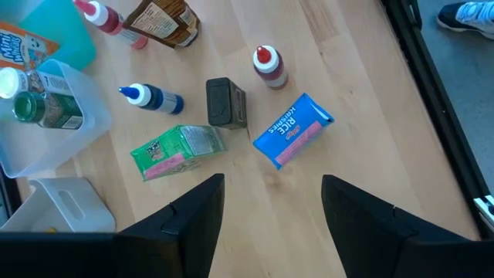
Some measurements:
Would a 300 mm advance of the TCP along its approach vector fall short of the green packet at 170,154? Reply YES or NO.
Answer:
NO
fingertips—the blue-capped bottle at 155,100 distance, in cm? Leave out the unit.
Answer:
27.6
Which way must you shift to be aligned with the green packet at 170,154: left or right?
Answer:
left
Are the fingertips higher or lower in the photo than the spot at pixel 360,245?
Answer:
higher
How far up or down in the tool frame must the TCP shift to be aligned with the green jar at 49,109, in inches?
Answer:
down by 0.9
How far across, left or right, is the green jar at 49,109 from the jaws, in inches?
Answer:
left by 11.8
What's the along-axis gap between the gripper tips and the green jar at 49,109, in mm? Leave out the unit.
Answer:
252
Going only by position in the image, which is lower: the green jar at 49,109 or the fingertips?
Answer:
the fingertips
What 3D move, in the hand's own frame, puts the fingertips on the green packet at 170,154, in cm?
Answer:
left by 9.6; down by 5.1; forward by 15.4
